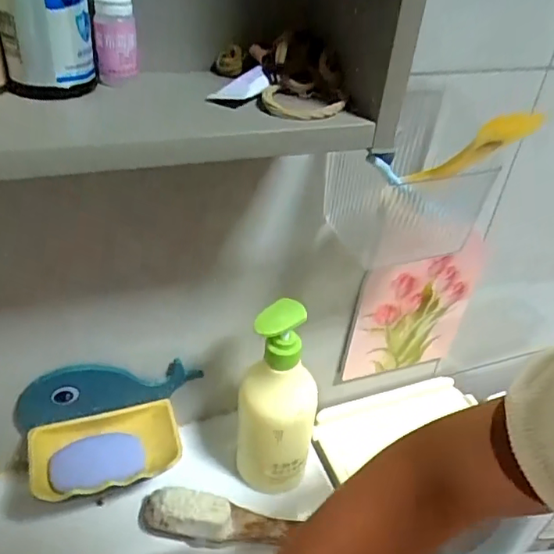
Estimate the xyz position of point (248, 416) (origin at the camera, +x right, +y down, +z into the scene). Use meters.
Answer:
(-0.025, 0.123, 0.474)

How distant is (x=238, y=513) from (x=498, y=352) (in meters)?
0.514

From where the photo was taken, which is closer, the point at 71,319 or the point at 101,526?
the point at 71,319

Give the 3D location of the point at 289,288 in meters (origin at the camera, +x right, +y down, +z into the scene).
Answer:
(0.012, 0.011, 0.519)

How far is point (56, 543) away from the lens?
19.05 inches

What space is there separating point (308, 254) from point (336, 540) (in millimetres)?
238

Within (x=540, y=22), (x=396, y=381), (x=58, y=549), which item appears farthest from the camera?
(x=396, y=381)

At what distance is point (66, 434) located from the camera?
0.490m

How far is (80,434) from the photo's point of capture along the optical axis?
0.494 metres

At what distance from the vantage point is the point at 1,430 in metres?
0.483

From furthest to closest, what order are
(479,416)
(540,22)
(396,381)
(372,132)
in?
(396,381), (540,22), (479,416), (372,132)

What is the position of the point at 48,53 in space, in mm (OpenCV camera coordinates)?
(-115, -112, 266)

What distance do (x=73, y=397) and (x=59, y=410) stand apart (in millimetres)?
18

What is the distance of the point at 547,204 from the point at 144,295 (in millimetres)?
439

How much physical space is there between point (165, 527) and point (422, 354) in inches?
13.76

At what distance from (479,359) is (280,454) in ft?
1.474

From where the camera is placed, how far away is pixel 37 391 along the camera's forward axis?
46.3 cm

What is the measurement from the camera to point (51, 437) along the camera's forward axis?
485mm

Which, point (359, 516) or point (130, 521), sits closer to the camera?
point (359, 516)

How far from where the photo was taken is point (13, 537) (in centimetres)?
47.9

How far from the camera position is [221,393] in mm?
564

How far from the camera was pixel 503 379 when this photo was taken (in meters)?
0.767

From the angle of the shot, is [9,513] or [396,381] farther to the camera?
[396,381]
